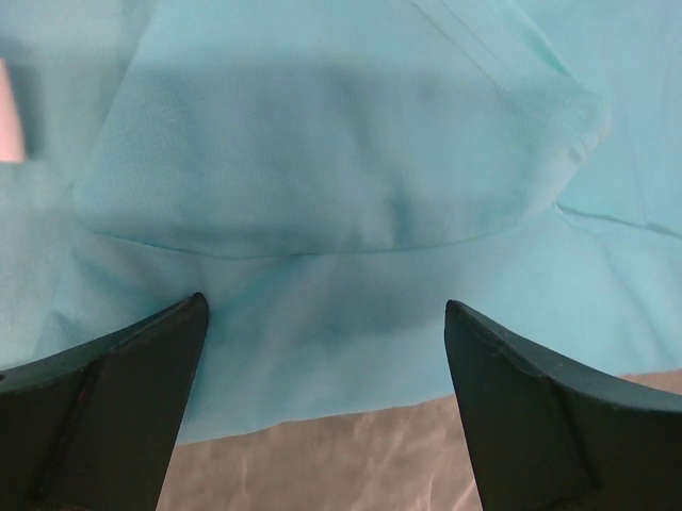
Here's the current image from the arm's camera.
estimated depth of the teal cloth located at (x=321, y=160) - 15.2 centimetres
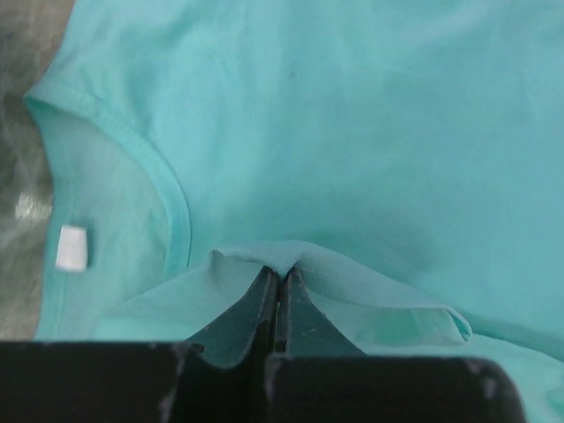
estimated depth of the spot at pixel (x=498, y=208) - 30.7 centimetres
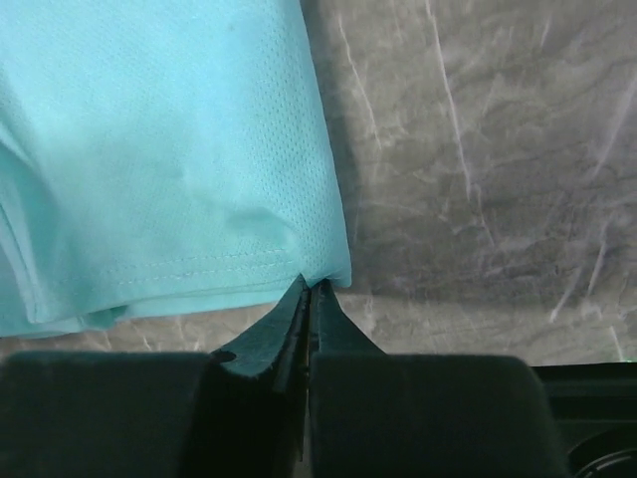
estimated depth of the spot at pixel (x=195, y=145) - 13.1 centimetres
